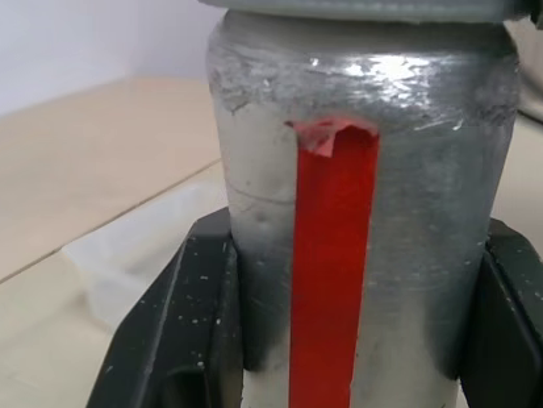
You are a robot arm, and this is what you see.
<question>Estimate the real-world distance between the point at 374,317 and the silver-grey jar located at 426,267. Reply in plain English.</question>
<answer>0.010 meters or so.</answer>
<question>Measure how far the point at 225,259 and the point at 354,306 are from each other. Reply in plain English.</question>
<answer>0.021 meters or so.</answer>
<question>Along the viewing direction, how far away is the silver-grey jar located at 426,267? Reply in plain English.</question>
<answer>I'd say 0.067 meters.</answer>
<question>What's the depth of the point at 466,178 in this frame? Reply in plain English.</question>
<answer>I'd estimate 0.063 meters.</answer>
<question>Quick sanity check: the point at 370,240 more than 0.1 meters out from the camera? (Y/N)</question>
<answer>N.</answer>
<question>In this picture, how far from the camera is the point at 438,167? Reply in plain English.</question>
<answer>I'd estimate 0.061 meters.</answer>
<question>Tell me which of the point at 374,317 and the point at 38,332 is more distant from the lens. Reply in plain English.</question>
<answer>Looks like the point at 38,332.</answer>
